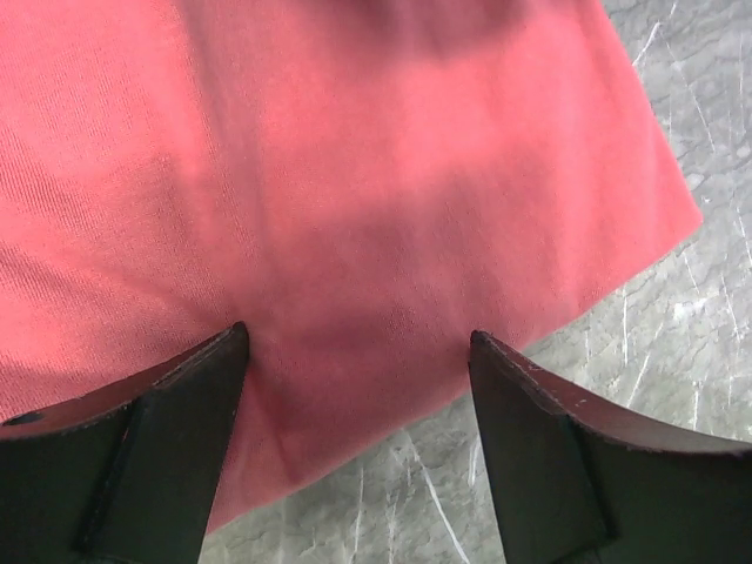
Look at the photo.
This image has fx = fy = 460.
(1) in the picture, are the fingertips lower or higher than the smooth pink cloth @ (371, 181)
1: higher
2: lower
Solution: 2
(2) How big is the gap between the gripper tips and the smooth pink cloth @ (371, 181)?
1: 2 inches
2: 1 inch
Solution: 1
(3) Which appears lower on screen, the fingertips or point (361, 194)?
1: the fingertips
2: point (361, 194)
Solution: 1
